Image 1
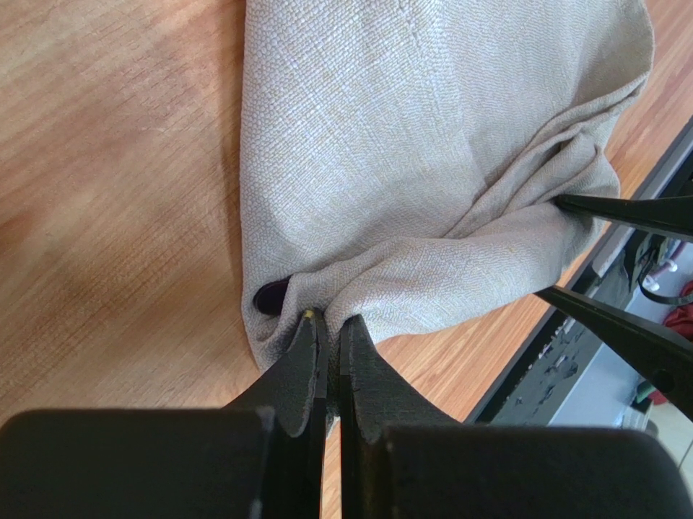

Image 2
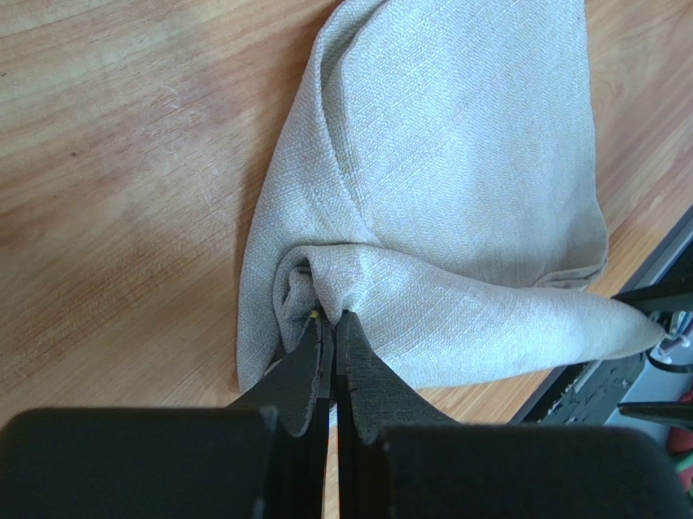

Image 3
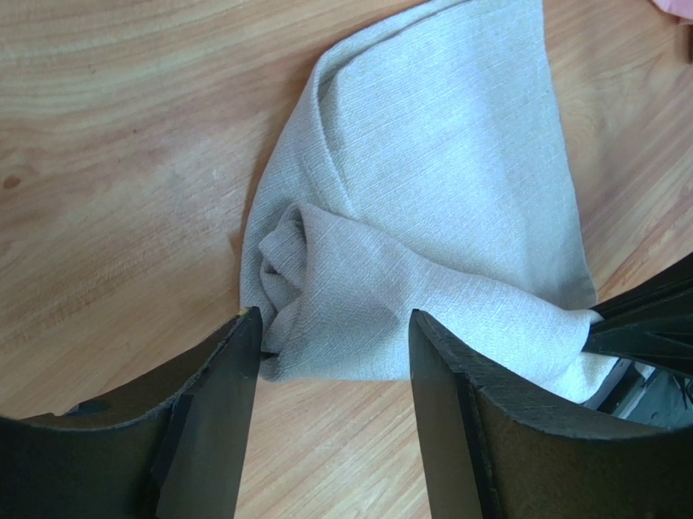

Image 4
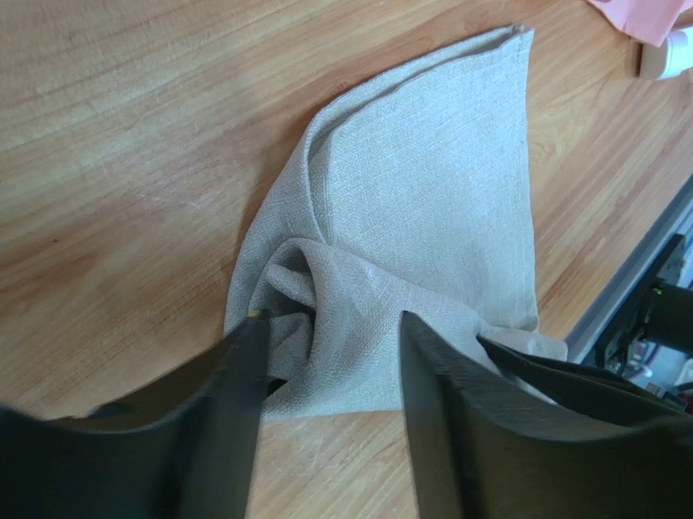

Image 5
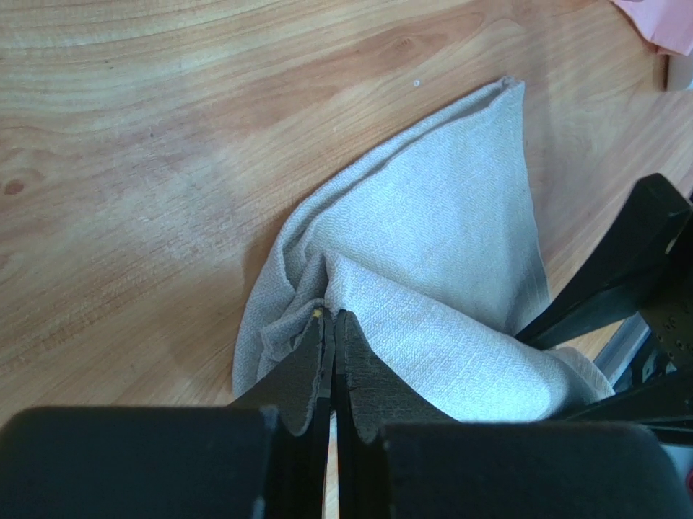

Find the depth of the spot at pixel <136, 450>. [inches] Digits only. 1.2
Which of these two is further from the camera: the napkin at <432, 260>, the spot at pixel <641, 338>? spot at pixel <641, 338>
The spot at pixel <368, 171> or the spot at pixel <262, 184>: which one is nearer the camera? spot at pixel <262, 184>
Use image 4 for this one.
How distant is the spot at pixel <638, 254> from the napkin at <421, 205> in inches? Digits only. 13.7
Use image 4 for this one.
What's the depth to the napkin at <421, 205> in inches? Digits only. 8.4
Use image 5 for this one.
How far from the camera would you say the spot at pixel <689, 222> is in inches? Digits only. 7.7
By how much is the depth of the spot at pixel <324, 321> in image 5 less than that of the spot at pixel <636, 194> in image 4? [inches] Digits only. 10.9
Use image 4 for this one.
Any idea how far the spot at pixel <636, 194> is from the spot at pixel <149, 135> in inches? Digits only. 16.6
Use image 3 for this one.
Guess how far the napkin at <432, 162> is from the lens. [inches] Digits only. 8.1
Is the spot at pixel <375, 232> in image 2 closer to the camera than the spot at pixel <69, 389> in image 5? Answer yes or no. No.
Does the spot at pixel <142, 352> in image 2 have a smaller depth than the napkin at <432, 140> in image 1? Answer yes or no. Yes.
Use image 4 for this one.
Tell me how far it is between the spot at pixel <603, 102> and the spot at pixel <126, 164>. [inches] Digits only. 12.3
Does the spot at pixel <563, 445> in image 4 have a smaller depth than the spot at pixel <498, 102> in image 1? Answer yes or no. Yes.
